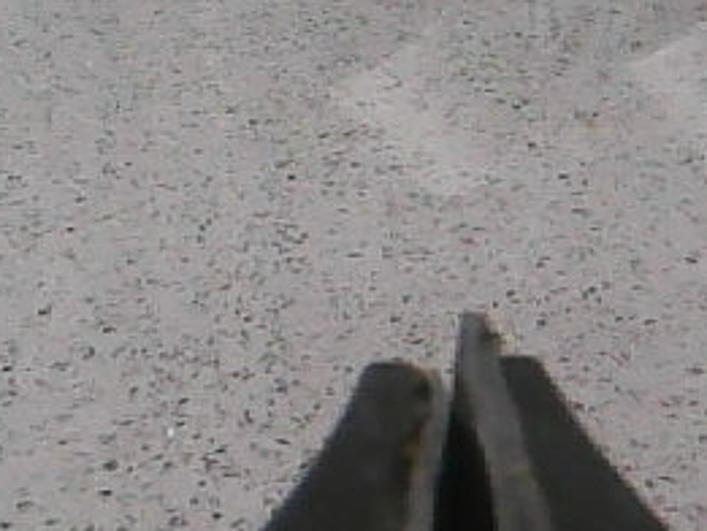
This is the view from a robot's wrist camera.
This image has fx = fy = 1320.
Q1. Depth of the point at (621, 20) from the viewer? Use mm.
A1. 419

Q2. What's the distance to the point at (199, 386) from the camera position? Use mm.
A2. 283

Q3. Which is farther out, the point at (421, 513) or the point at (185, 169)?
A3. point at (185, 169)

Q4. What's farther from the viewpoint: the point at (629, 516) or the point at (589, 350)?
A4. point at (589, 350)

Q5. How far away does the point at (261, 77) sit from the point where this was shot? Use mm.
A5. 397

Q6. I'd like to know the distance between the point at (589, 350) and the point at (199, 386). Use mm.
A6. 83

